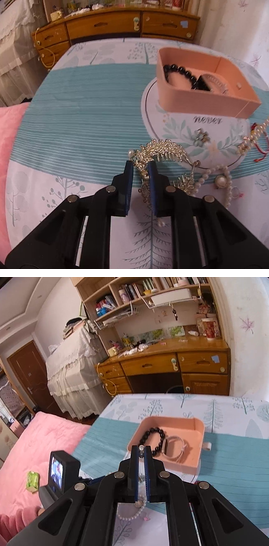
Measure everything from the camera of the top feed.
Depth check: is the pink jewelry box at pixel 196,97 in front of the tablecloth at pixel 83,103 from the camera's point of view? (yes/no)
=> yes
Does the camera see the silver rhinestone hair comb at pixel 161,150 at a greater distance than point 82,117? (yes/no)
=> no
I'd like to know the distance between the tablecloth at pixel 83,103 and the silver rhinestone hair comb at pixel 161,150. Answer in mm. Answer in a sentence.
=> I get 142 mm.
Point 200,72 is further than the flower earring at pixel 201,137 by how much (mm)? Answer in a sentence.
=> It's 68 mm deeper.
